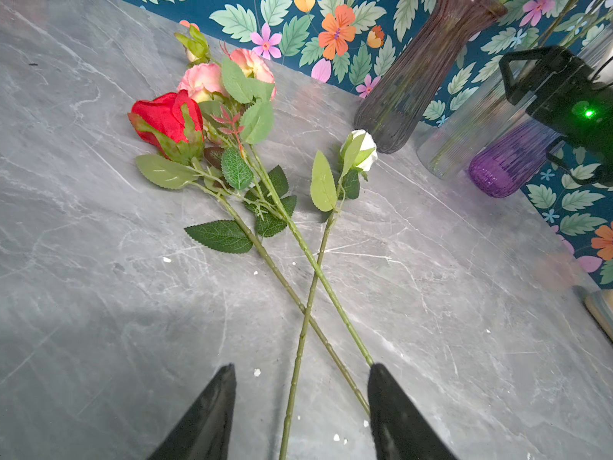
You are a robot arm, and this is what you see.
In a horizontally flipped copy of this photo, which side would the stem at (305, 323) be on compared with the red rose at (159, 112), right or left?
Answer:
Left.
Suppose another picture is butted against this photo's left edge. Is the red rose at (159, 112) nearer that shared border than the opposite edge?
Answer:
Yes.
